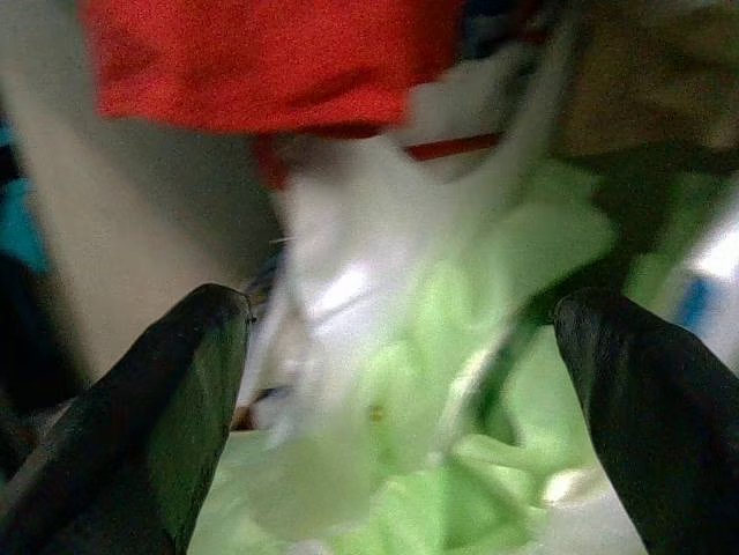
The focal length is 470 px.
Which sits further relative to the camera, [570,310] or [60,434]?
[570,310]

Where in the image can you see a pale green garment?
[462, 383]

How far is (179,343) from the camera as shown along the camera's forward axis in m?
0.071

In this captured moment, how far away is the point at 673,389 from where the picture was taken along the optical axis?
0.210ft

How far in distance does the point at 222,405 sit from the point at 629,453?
0.231 ft

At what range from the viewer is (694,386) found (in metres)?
0.062

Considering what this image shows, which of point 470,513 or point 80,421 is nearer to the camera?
point 80,421

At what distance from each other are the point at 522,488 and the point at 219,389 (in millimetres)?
224

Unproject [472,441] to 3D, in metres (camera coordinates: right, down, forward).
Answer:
(0.058, 0.095, 0.262)

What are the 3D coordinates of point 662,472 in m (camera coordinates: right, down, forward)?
(0.043, 0.029, 0.069)

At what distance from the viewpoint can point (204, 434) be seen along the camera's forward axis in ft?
0.250

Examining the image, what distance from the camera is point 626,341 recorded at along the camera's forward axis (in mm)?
75

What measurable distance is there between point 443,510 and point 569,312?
233 millimetres

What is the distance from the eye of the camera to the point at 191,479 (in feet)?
0.235

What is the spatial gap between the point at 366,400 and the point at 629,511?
0.147 meters

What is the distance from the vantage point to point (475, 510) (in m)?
0.279

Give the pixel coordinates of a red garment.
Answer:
[267,59]

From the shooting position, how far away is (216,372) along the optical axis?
0.260 ft
